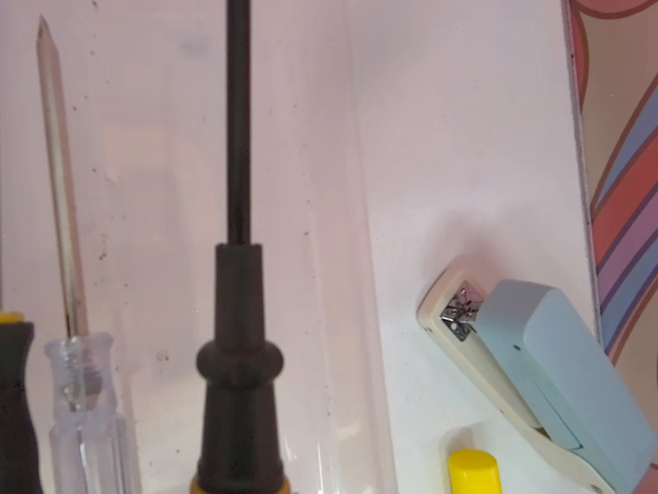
> Quick one: the point at (93,85) nearer the lens than the point at (444,124)? Write 1 for yes and 0 for no.
1
> Quick one: the point at (491,7) nearer the lens than the point at (219,389)? Write 1 for yes and 0 for no.
0
> Quick one: the point at (364,174) nearer the lens than the point at (201,76)? Write 1 for yes and 0 for no.
0
> Tell me if the point at (270,404) is beyond 5.2 cm from the camera. Write 1 for yes and 0 for no.
1
> Give me the direct distance from the point at (491,7) to the point at (93,85). Report lengths in cm. Round it.
around 25 cm
